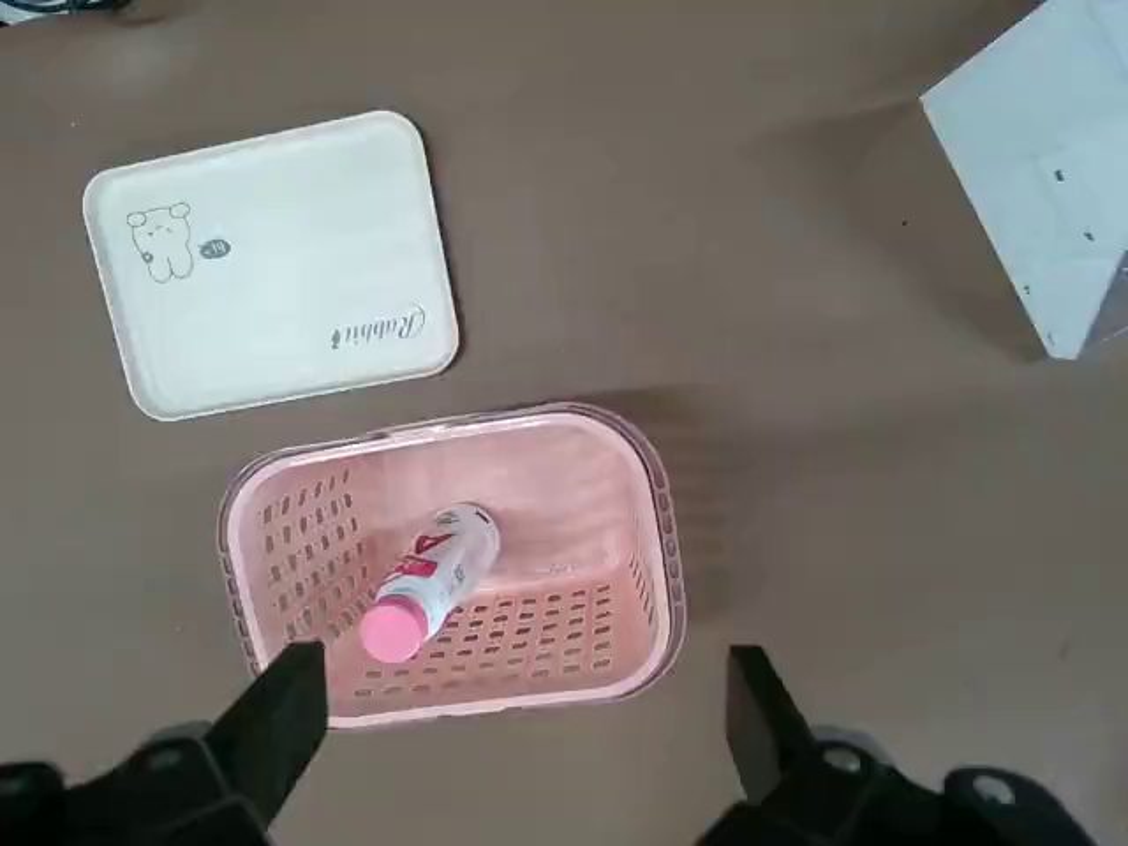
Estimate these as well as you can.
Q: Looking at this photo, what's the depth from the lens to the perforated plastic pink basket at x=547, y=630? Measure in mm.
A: 543 mm
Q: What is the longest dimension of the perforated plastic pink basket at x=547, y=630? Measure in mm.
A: 298 mm
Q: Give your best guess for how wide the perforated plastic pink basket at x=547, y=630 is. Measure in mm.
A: 200 mm
